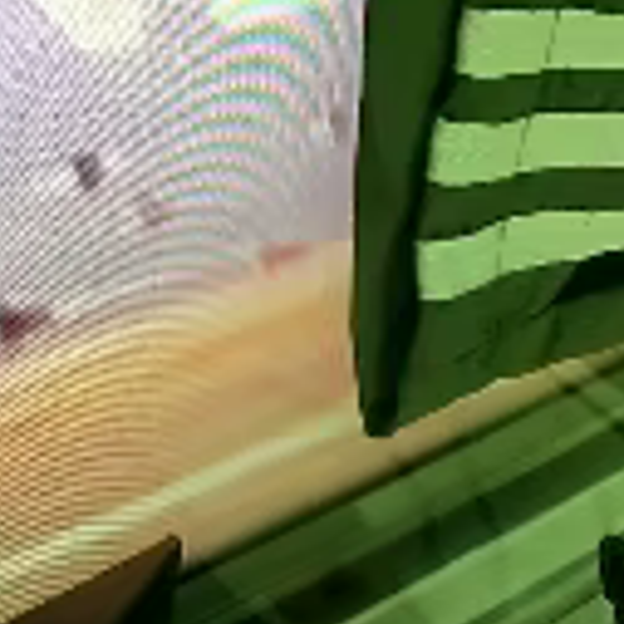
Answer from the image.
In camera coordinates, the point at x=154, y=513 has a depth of 8.1 inches.
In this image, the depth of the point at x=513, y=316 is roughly 9.2 inches.
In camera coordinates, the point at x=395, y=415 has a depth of 8.9 inches.
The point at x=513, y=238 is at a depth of 8.7 inches.
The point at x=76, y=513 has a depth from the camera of 7.7 inches.
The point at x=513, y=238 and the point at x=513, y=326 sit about 0.8 inches from each other.
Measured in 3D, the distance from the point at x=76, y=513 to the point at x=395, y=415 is 2.5 inches.
